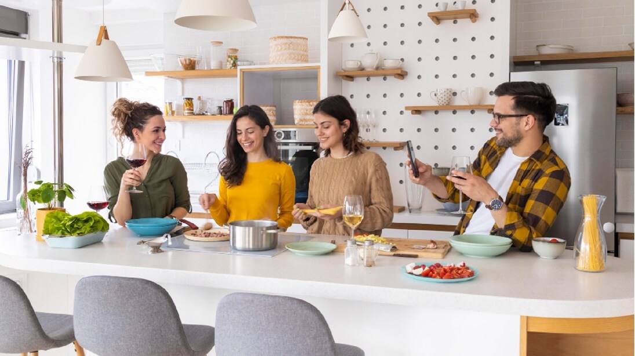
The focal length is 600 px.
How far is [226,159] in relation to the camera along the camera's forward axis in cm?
331

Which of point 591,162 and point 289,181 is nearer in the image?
point 289,181

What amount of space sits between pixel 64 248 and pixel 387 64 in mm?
2954

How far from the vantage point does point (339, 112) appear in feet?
10.2

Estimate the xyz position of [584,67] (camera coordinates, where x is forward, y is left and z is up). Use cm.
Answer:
(478, -212, 88)

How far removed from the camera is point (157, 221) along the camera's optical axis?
112 inches

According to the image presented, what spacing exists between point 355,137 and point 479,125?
185cm

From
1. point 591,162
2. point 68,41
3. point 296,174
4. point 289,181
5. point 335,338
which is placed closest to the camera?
point 335,338

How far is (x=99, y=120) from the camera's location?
6.41 metres

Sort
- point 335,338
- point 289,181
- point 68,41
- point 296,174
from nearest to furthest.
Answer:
point 335,338, point 289,181, point 296,174, point 68,41

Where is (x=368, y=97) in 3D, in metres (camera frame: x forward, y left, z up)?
(4.95, -0.42, 0.66)

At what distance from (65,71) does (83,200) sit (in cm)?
130

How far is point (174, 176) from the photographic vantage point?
3248mm

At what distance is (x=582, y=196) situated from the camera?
2.05 meters

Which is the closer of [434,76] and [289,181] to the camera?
[289,181]

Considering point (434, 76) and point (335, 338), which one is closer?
point (335, 338)

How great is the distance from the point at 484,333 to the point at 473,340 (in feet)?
0.18

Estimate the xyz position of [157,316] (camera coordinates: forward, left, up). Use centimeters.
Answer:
(194, 52, -45)

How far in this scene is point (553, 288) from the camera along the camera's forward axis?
72.5 inches

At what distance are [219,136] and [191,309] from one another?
11.0ft

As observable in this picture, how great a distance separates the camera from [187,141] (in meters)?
5.81

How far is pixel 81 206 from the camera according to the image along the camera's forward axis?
20.2 feet

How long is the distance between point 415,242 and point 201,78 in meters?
3.69
